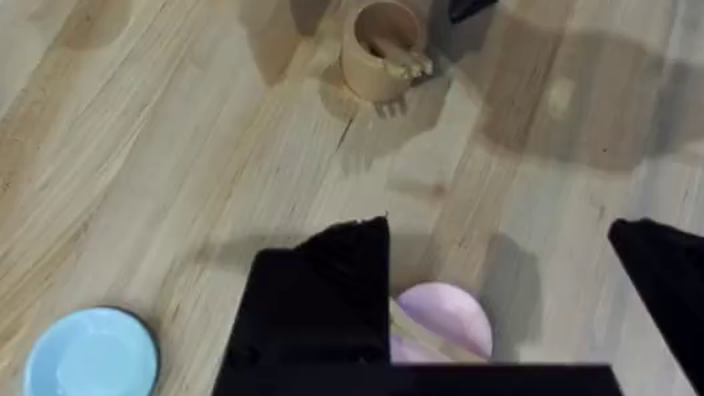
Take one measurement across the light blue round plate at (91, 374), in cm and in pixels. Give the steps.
Actual size: about 7.8 cm
Edges: (27, 368), (156, 368)
Size in pixels = 156 - 27 = 129 px
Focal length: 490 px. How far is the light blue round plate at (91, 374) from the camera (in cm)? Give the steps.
Depth = focal length * actual size / size in pixels = 490 * 7.8 / 129 = 29.6 cm
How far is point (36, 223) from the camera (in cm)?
33.4
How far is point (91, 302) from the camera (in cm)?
32.7
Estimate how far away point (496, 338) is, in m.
0.351
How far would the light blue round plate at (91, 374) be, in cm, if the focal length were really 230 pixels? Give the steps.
Depth = focal length * actual size / size in pixels = 230 * 7.8 / 129 = 13.9 cm
